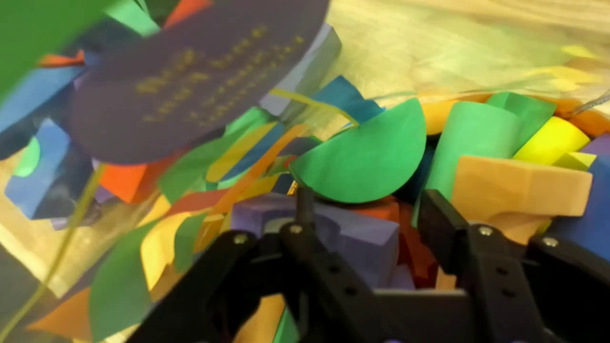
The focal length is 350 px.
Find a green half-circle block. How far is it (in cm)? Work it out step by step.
Position in the image: (30, 157)
Opposite edges: (20, 177), (38, 142)
Apparent size = sqrt((38 - 20)^2 + (177 - 142)^2) = 39 px
Physical size: about 3.2 cm
Distance = focal length * physical size / apparent size = 350 * 3.2 / 39 = 28.7 cm
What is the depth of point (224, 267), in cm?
10.0
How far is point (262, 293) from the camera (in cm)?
11.6
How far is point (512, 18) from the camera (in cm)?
24.9
